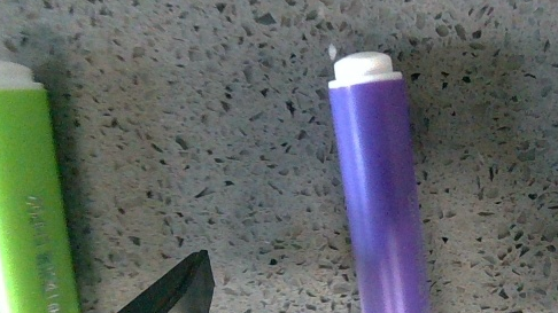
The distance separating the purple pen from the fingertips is 0.6 cm.
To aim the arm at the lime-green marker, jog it 8.0 cm to the left and 0.9 cm up.
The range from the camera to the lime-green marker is 10.1 cm.
